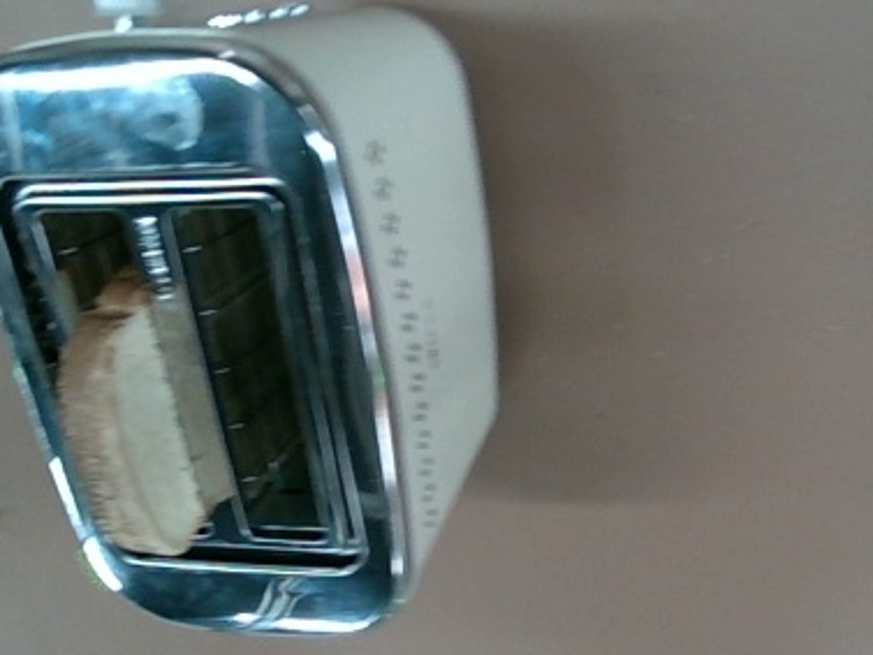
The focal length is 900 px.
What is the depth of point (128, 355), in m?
0.311
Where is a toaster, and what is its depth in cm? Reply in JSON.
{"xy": [265, 163], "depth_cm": 29.4}
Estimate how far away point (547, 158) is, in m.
0.463
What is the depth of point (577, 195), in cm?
47.0
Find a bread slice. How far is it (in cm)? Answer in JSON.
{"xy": [135, 403], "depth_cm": 31.5}
